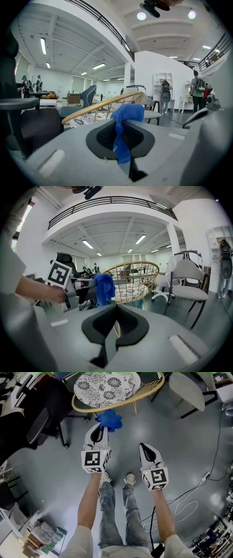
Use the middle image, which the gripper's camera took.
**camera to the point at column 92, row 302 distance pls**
about 84.5 centimeters

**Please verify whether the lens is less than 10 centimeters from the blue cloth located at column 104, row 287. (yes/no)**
no

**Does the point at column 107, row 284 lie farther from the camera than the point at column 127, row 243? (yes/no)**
no

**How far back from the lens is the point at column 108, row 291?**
about 22.4 centimeters

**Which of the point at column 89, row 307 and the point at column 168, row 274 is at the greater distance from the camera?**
the point at column 89, row 307

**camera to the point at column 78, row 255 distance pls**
about 417.5 centimeters

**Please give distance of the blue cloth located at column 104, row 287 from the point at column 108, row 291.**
about 2.3 centimeters

